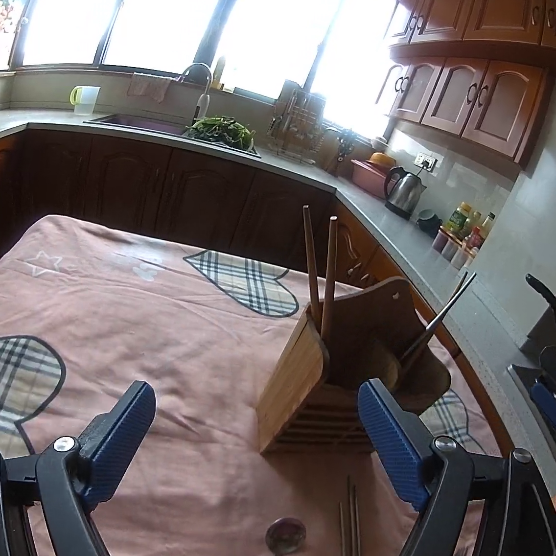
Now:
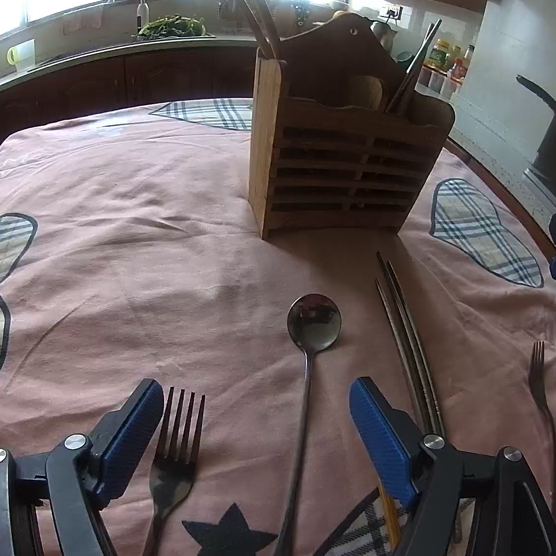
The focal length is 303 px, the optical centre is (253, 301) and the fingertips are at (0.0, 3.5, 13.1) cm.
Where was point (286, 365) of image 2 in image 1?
out of view
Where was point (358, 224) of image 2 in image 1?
[339, 451]
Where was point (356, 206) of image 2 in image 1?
[343, 442]
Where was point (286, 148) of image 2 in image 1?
[304, 414]
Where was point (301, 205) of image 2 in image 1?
[299, 441]
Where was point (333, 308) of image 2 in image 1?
[302, 528]
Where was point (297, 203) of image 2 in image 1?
[297, 440]
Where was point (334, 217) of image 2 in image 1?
[322, 447]
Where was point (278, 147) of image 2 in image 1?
[299, 412]
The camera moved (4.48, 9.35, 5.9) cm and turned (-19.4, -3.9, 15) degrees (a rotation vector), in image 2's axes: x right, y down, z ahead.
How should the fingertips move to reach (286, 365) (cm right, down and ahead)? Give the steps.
In image 1: out of view, so can't triangulate
Estimated depth ≈ 17.5 cm
Right of the camera = (x - centre x) × depth / focal length = (286 - 253) × 17.5 / 303 = 1.9 cm
Down from the camera = (y - centre y) × depth / focal length = (365 - 301) × 17.5 / 303 = 3.7 cm
Offset = (right, down, depth) - fingertips = (1.9, 3.7, 17.5) - (0.0, 3.5, 13.1) = (1.9, 0.2, 4.4) cm
Would the fingertips close on that exact spot? no
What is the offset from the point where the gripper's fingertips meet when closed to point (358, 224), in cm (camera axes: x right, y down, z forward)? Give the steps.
In image 1: (339, 451)
Lens distortion: too large to triangulate
Estimated depth ≈ 24.7 cm
Right of the camera ≈ 9.1 cm
Down from the camera ≈ -6.7 cm
Offset = (right, down, depth) - fingertips = (9.1, -6.7, 24.7) - (0.0, 3.5, 13.1) = (9.1, -10.2, 11.6) cm
Would the fingertips close on that exact spot? no
